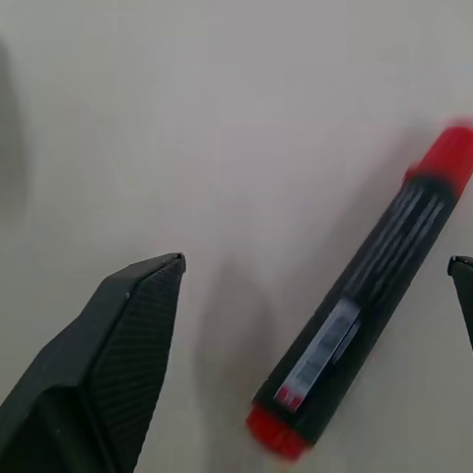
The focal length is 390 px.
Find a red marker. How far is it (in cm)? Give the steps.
Location: (367, 290)
Edges: (344, 270), (397, 304)
Size in pixels = sqrt((397 - 344)^2 + (304 - 270)^2) = 63 px
Actual size ≈ 1.8 cm
Depth = focal length * actual size / size in pixels = 390 * 1.8 / 63 = 11.1 cm
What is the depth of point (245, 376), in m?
0.11
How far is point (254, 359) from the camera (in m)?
0.11
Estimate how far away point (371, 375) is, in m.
0.12
